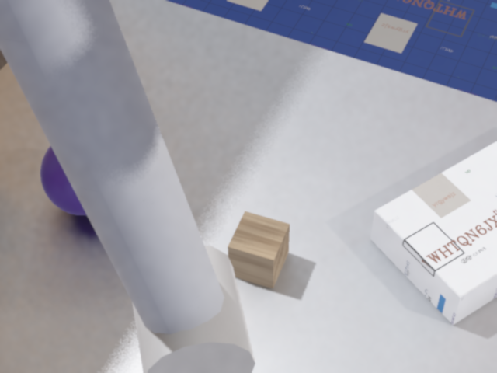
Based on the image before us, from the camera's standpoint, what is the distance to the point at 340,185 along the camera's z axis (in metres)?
0.848

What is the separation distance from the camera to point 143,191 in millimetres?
442

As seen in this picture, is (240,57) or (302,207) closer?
(302,207)

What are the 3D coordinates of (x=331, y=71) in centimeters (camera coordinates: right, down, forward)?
(7.5, -10.3, 93.5)

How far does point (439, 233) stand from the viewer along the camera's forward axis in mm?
769

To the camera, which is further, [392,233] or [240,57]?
[240,57]

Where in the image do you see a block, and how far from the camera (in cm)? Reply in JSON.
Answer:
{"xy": [258, 249], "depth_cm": 76.2}

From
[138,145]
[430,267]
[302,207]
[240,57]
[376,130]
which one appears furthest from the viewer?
[240,57]

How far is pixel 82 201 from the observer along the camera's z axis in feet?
1.490

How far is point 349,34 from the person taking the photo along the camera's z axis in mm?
2150

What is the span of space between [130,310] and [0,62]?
14.02 inches

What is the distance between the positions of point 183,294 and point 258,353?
0.834ft

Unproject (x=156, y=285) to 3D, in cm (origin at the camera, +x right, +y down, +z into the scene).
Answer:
(-4.4, 4.7, 49.3)

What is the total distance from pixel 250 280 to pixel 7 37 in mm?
442

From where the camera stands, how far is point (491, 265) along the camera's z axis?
750 millimetres

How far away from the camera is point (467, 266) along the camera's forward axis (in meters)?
0.750

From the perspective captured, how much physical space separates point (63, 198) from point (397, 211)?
10.00 inches

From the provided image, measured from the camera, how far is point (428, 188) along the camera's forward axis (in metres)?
0.797
